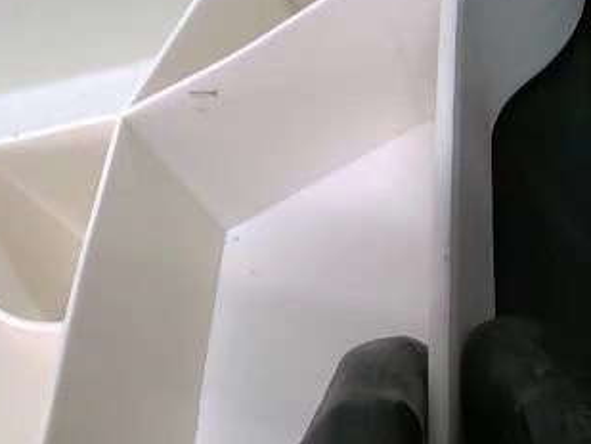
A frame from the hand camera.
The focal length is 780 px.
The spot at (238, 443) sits 137 millimetres from the camera.
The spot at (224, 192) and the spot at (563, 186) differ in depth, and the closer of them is the spot at (563, 186).
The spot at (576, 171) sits 135 millimetres from the camera.
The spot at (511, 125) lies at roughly 148 millimetres from the camera.
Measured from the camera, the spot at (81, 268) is 133 millimetres away.
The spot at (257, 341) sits 149 millimetres from the camera.
